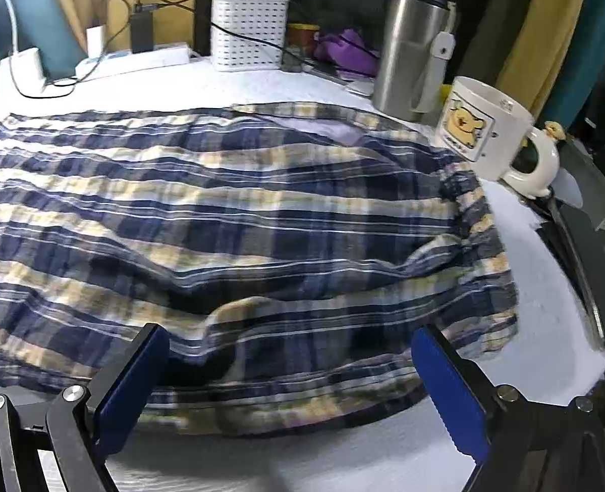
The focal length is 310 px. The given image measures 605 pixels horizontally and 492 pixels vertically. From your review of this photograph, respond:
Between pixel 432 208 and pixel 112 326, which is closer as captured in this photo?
pixel 112 326

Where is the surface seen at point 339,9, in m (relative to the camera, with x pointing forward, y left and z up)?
(0.440, -0.072, 0.426)

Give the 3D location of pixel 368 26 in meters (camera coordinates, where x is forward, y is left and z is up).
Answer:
(0.464, -0.127, 0.406)

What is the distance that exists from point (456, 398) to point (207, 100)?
0.356 metres

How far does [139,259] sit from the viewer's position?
0.466 feet

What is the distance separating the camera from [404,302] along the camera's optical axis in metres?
0.144

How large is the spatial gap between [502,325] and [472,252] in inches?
1.65

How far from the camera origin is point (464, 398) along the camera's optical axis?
2.77 inches

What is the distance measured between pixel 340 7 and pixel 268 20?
0.625 feet

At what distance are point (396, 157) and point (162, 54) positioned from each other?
42.0 cm

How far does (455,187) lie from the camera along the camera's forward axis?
0.579ft

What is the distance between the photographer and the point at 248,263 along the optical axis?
0.492 feet

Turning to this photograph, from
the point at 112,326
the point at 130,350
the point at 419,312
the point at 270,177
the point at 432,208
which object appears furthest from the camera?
the point at 270,177

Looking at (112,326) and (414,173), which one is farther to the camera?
(414,173)

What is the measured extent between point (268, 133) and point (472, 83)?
266mm

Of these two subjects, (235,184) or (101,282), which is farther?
(235,184)

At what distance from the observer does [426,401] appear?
0.137m

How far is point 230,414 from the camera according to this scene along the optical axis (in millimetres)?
109

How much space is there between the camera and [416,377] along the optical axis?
121 mm

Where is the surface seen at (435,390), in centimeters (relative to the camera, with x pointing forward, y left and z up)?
(9.0, -4.5, -4.8)

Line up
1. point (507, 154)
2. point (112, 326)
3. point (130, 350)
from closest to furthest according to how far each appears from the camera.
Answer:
point (130, 350) < point (112, 326) < point (507, 154)

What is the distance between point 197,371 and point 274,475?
58 mm

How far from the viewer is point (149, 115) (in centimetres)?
24.1
